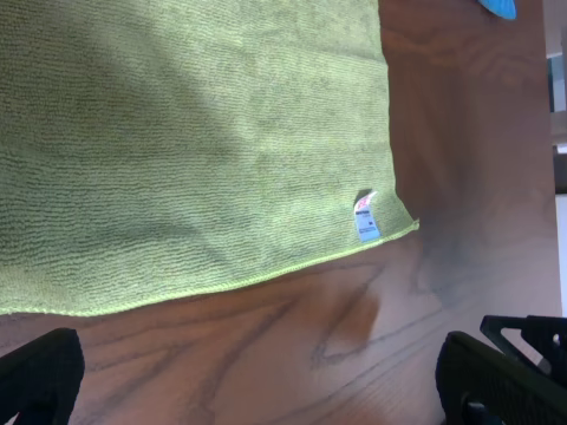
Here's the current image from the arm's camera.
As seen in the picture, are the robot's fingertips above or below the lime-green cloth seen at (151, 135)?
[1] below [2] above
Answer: 1
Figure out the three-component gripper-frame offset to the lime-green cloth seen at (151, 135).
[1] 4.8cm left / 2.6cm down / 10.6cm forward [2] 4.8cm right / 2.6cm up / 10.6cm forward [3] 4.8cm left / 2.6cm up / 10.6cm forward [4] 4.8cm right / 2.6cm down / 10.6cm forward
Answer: 3
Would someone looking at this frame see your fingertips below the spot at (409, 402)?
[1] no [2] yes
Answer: 1
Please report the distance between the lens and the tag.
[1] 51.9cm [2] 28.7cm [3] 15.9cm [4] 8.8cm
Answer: 2
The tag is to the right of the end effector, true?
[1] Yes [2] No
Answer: 1
